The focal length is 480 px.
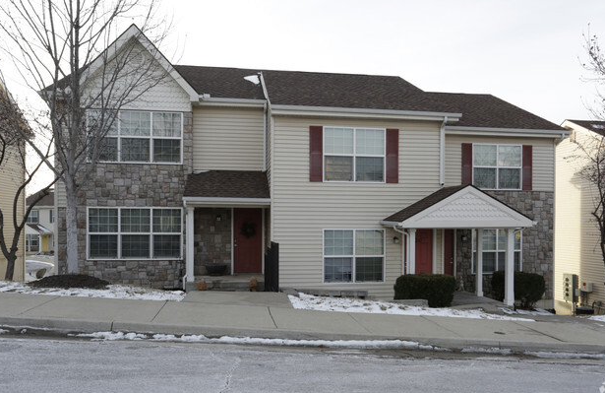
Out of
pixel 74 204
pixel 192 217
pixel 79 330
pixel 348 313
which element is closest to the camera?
pixel 79 330

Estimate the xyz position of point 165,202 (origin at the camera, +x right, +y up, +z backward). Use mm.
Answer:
(-4023, -174, -14252)

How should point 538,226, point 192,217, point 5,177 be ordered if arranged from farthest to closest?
point 5,177 > point 538,226 > point 192,217

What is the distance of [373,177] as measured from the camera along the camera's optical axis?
569 inches

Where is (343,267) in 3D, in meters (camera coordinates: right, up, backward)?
(1.22, -2.09, -14.26)

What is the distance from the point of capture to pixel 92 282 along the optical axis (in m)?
10.3

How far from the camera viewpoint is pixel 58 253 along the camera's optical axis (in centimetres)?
1370

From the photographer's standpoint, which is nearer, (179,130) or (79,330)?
(79,330)

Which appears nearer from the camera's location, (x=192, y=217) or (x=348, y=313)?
(x=348, y=313)

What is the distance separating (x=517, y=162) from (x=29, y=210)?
603 inches

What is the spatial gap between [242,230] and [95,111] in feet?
17.8

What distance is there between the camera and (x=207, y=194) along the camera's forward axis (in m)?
13.4

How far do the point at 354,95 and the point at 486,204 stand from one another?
512 centimetres

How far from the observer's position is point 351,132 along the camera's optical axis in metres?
14.3

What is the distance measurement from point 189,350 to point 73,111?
6846 mm

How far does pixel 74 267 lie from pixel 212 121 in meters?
6.01

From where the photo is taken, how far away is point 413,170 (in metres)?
14.6

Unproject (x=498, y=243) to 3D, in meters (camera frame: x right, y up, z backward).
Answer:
(6.57, -1.58, -16.11)

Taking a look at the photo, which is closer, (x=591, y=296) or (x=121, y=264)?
(x=121, y=264)

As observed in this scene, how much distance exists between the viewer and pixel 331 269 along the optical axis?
14182mm

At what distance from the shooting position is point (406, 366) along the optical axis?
623 centimetres

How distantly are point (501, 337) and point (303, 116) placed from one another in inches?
324

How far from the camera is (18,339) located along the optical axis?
21.3ft
